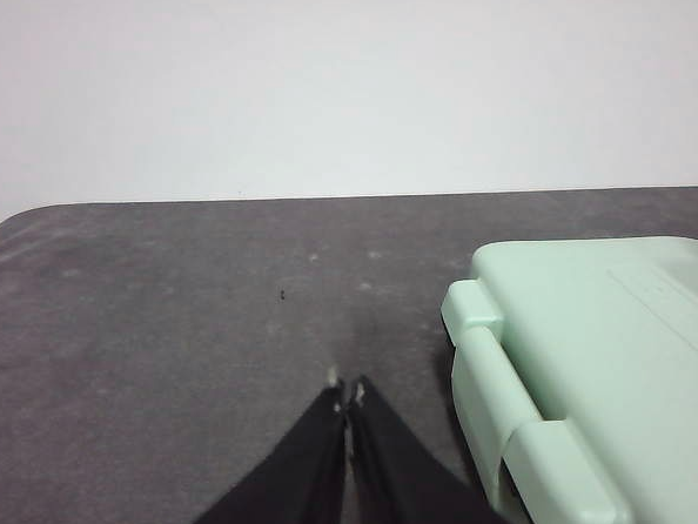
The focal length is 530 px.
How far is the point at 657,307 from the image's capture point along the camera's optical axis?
0.277 metres

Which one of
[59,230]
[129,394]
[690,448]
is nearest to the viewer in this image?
[690,448]

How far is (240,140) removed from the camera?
69.5cm

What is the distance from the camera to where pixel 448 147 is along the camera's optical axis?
0.723 meters

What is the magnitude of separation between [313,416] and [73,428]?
289 millimetres

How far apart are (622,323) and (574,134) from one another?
53.7 centimetres

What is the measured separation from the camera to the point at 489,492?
25.2 centimetres

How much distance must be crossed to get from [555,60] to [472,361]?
0.552m

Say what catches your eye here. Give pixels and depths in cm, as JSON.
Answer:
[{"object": "hinged plate", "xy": [599, 374], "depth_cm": 22.8}]

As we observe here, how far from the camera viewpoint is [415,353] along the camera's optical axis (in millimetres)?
397

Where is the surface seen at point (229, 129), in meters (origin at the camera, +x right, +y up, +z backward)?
(-0.153, 0.170, -0.688)

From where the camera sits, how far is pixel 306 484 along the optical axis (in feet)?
0.254

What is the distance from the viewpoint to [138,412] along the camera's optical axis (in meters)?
0.339

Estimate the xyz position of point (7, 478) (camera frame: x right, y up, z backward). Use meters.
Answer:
(-0.187, -0.119, -0.291)

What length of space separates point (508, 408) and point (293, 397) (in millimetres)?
161

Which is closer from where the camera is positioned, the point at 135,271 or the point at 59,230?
the point at 135,271

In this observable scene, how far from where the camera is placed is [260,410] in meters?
0.340

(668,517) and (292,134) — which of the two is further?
(292,134)
